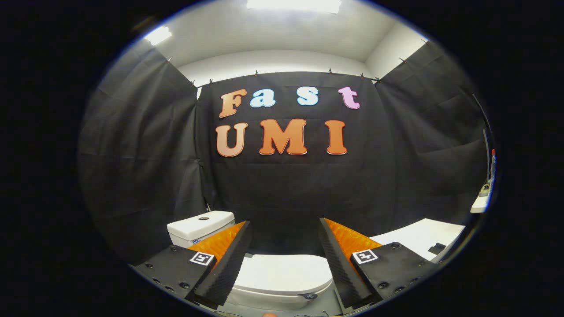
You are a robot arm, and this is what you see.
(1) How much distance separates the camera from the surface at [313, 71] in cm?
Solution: 119.0
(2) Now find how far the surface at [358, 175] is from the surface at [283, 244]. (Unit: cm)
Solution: 95.8
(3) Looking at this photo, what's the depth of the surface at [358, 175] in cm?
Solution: 111.0
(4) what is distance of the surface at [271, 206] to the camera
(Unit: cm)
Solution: 114.8
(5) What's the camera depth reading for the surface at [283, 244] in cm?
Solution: 112.7
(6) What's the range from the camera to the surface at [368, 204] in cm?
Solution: 108.5
